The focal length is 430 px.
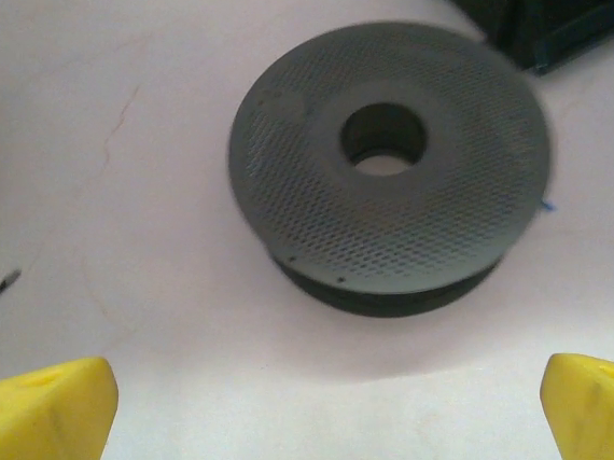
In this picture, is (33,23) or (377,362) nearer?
(377,362)

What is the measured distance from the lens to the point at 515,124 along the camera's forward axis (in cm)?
24.8

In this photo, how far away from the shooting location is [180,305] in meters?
0.308

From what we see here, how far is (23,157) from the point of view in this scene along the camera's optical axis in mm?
388

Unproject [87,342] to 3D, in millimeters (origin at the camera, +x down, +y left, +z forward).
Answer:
(80, 157, 308)

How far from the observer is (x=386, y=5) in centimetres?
39.6

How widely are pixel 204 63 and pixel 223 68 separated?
0.022m

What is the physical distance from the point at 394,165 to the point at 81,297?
25.8cm

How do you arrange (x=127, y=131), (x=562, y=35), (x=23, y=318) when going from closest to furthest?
(x=562, y=35) < (x=23, y=318) < (x=127, y=131)

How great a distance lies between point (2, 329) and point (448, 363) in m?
0.322

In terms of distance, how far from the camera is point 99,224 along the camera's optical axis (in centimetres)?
34.6

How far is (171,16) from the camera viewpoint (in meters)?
0.436

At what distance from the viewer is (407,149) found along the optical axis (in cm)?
30.8

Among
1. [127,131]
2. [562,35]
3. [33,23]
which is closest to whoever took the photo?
[562,35]

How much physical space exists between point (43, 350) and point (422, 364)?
26.7 centimetres

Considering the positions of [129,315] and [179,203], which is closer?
[129,315]

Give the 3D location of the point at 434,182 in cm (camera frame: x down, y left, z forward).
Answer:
(-2.7, -7.4, 24.2)

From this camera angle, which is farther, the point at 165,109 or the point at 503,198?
the point at 165,109

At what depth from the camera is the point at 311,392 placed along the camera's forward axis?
27.1cm

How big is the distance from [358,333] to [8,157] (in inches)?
13.89

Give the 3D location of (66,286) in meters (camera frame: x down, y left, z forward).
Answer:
(0.043, 0.184, 0.329)

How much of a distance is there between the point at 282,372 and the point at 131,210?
0.180m

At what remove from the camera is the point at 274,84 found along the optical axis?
28.9 centimetres
